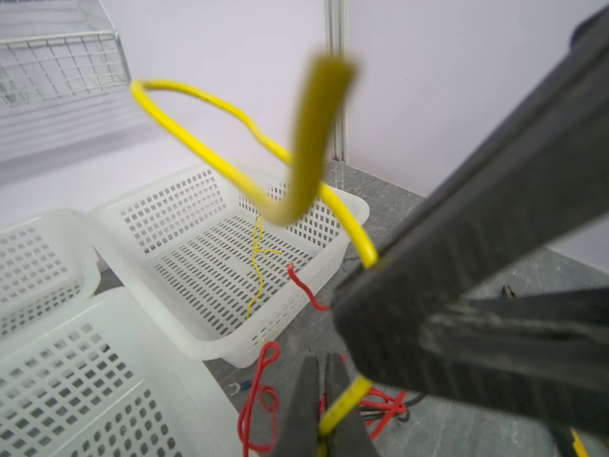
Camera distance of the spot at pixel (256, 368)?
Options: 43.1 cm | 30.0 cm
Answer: 30.0 cm
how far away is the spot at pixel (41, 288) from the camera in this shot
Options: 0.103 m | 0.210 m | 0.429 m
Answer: 0.429 m
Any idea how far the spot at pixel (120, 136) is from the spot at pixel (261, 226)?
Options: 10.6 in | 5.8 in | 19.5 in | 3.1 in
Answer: 10.6 in
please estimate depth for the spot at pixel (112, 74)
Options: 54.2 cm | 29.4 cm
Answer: 29.4 cm
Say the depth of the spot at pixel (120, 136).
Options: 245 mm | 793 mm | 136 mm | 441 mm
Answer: 441 mm
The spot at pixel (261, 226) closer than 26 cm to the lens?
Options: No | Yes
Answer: No
